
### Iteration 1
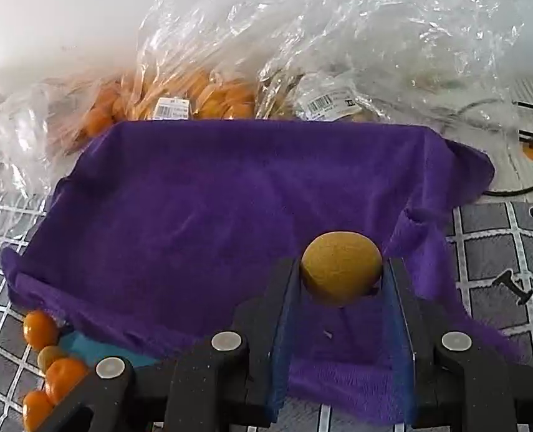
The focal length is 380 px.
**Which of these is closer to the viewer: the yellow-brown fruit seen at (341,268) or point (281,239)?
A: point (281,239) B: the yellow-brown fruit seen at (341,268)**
B

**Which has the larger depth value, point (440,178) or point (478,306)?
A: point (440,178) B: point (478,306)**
A

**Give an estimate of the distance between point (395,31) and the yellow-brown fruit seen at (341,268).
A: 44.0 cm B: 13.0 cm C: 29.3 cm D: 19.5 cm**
C


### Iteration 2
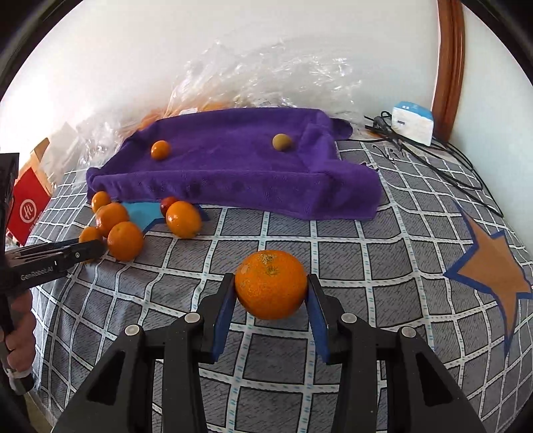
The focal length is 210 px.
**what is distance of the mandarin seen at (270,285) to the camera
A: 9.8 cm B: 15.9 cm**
A

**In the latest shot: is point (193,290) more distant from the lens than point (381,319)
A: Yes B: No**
A


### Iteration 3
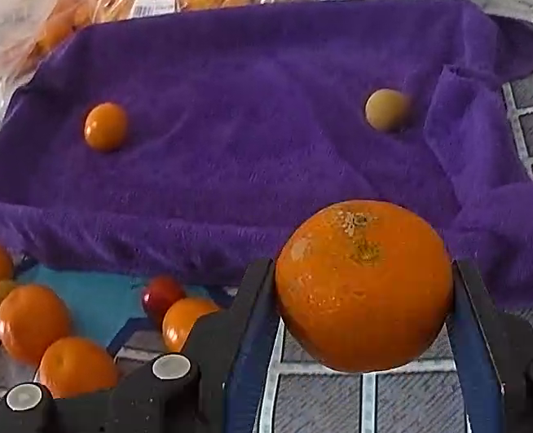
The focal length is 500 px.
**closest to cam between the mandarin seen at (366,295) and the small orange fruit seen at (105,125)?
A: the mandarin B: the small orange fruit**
A

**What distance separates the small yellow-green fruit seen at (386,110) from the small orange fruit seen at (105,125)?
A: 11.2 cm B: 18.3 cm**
B

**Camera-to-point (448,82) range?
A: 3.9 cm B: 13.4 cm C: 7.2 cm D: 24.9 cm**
D


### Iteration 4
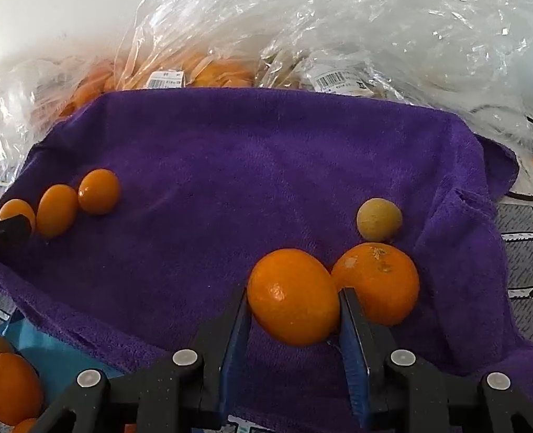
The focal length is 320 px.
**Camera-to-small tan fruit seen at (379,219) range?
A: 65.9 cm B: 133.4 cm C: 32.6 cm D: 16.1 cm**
D

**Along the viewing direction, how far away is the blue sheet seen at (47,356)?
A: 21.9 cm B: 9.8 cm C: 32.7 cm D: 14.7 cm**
D


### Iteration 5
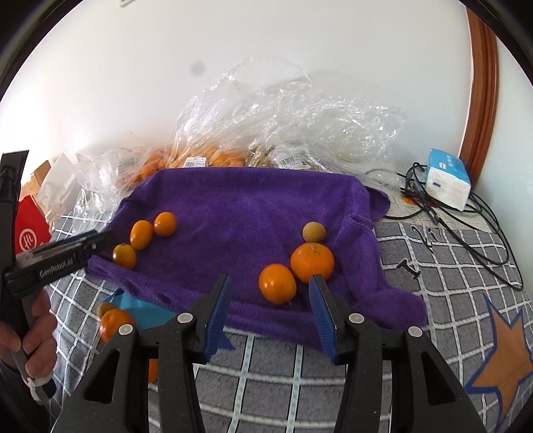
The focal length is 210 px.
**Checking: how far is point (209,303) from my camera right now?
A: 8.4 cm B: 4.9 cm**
A

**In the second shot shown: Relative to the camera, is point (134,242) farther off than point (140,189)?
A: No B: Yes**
A

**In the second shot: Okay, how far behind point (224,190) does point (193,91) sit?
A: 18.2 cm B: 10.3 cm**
A

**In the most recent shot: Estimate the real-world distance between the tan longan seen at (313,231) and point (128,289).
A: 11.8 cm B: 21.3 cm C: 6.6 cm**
B

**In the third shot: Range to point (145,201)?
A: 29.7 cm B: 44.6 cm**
A

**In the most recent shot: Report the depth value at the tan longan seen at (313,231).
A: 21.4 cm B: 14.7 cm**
A

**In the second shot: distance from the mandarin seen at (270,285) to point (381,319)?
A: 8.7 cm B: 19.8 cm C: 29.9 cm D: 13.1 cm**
A

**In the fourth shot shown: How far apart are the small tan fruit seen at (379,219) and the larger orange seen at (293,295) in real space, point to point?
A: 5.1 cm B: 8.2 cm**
B

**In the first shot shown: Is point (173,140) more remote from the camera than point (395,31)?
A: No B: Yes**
B

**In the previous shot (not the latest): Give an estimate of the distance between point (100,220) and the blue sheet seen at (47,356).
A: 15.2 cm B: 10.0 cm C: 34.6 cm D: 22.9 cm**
B

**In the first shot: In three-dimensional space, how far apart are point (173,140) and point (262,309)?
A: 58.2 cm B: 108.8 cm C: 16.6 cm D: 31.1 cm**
D

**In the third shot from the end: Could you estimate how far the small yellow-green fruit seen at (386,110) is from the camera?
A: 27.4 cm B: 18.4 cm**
A

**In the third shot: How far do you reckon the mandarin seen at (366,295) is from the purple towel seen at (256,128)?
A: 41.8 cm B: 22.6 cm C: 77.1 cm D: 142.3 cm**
B

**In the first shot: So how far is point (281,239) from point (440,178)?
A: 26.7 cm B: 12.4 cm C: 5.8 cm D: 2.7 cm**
B

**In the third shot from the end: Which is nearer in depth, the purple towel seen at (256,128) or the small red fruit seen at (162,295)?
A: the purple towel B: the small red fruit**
B

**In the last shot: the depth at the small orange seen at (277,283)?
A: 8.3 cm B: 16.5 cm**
B

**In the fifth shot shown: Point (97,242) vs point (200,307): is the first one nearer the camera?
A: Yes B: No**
B

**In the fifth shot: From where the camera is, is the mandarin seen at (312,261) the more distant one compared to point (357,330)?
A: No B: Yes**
B

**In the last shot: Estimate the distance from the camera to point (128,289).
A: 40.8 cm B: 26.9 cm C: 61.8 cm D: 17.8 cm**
D

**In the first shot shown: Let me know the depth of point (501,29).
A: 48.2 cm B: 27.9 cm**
B

